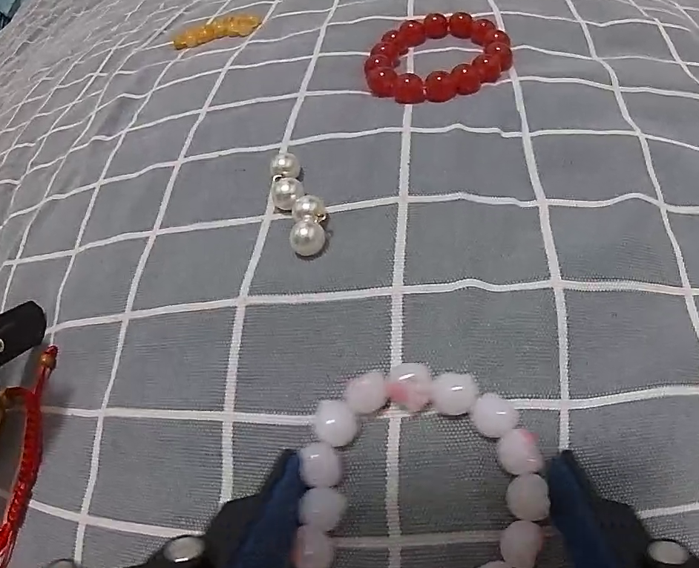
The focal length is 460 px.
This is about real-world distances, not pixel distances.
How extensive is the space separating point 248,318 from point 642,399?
4.78 inches

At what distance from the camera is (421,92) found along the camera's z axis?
0.612ft

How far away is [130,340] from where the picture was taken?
150 mm

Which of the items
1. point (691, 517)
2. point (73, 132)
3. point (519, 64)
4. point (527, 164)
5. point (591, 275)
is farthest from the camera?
point (73, 132)

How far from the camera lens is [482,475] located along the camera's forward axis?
0.103 metres

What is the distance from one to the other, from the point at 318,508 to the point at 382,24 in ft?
0.785

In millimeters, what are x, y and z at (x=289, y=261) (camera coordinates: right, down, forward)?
(-20, -8, 151)

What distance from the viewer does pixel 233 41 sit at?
0.256 m

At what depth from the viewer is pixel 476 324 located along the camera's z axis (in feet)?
0.418

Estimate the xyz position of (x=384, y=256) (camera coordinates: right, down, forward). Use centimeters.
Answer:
(1.1, -0.9, 14.5)

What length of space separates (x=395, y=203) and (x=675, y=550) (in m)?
0.132

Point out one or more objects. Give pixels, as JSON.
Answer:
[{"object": "pink bead bracelet", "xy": [339, 419]}, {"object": "red bead bracelet", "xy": [439, 56]}]

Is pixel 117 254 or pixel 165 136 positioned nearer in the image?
pixel 117 254

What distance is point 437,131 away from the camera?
6.80 inches

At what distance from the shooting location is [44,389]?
0.490 feet

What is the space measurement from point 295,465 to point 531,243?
9.8cm

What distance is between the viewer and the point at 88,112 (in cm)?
25.5

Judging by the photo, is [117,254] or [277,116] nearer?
[117,254]
